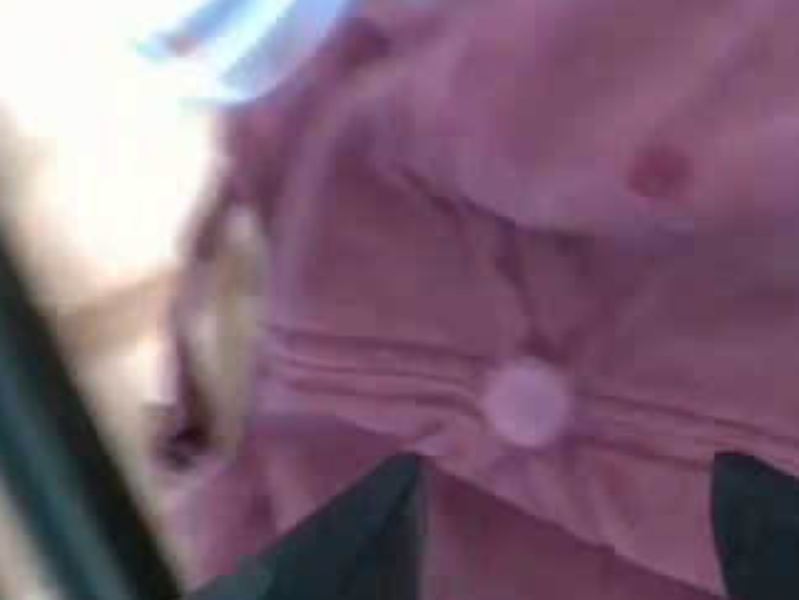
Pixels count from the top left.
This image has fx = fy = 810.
(1) Which half of the photo would a careless crop have to discard to lose the top button at column 526, row 384, right or left?
Solution: right
(2) Which way does the top button at column 526, row 384 travel if it's shoved inward, toward the photo's middle, left or right?
Solution: left
